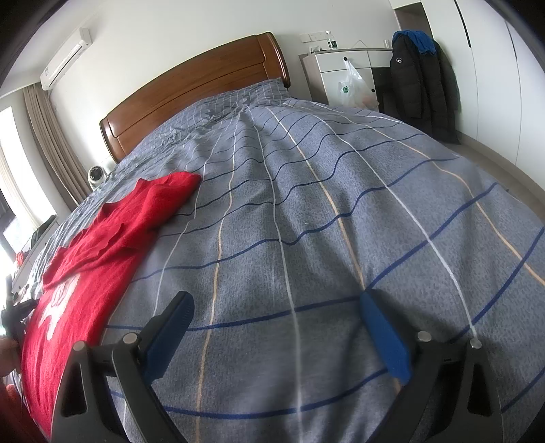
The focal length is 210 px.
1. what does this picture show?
it shows a bedroom with a large bed and some red fabric lying on it, seen from a gripper's camera.
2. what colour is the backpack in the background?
it's mostly black.
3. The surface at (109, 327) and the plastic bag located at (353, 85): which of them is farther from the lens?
the plastic bag located at (353, 85)
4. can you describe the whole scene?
a bed with a grey-blue checked cover fills most of the view, with a brown wooden headboard against a pale wall and a red garment spread along the left side. there's an air conditioner up on the wall and curtains on the left, and a small cabinet, a clear plastic bag and a dark backpack at the back right. dark gripper fingers poke in at the bottom.
